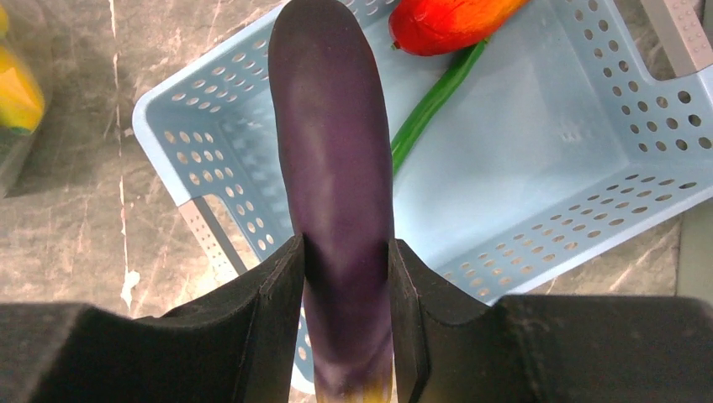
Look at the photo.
Operator: From the camera, how far is the dark purple eggplant at (332, 143)?
Robot: 0.142 m
Operator: Find the depth of the spot at (96, 297).
Robot: 0.320 m
Operator: Find the distance between the spot at (337, 374) and the camera.
Robot: 0.147 m
Operator: What's the z-distance of the light-blue basket at (172, 126) from the camera?
Robot: 0.229 m
Operator: Tell me the distance from the viewpoint to the orange carrot at (450, 21).
Robot: 0.227 m
Operator: How far is the long green pod at (433, 105) from where the picture was taken?
Robot: 0.268 m
Operator: In this picture, how far from the camera is the spot at (554, 116)?
Robot: 0.276 m
Operator: Tell me how far it is between the long green pod at (433, 105) and the orange carrot at (450, 21).
Robot: 0.059 m
